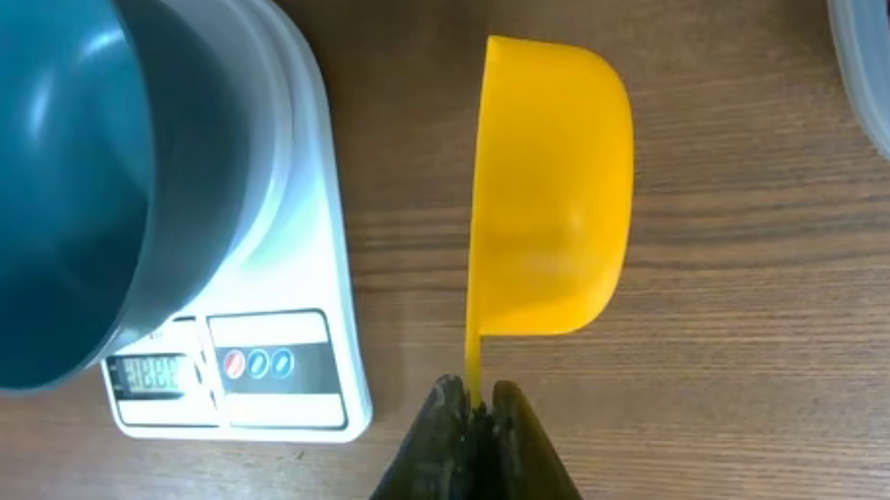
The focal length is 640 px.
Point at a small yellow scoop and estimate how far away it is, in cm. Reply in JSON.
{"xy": [551, 220], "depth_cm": 11.2}
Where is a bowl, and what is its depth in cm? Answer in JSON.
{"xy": [57, 151], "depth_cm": 30.3}
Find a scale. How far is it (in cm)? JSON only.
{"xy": [246, 373], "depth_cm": 29.7}
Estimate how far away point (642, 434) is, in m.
0.25
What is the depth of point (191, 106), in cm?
21.9
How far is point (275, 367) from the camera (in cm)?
28.9
